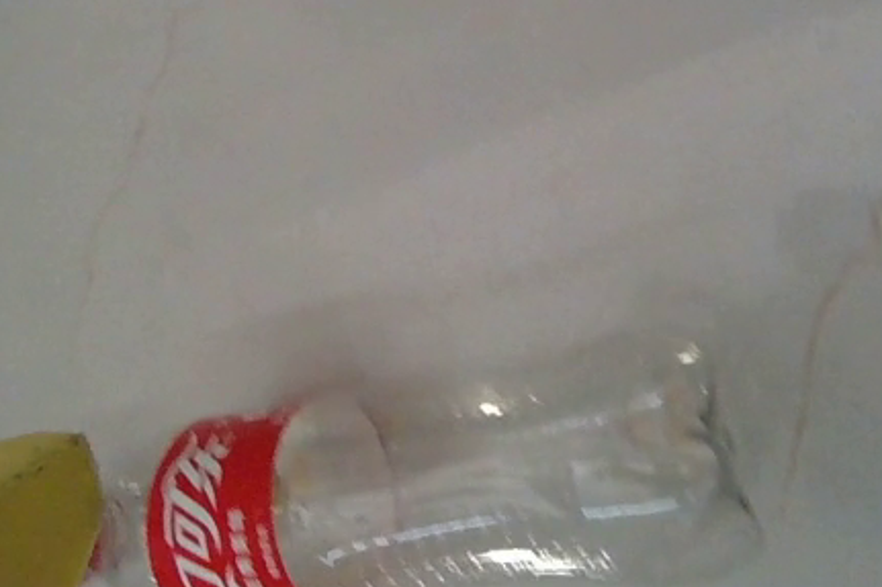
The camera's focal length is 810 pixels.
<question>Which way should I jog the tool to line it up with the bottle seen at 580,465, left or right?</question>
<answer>The answer is right.</answer>
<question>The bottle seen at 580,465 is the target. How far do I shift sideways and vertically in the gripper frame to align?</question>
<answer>It's 1.0in right and 4.3in down.</answer>
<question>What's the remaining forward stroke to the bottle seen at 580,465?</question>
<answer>Close to 4.3in.</answer>
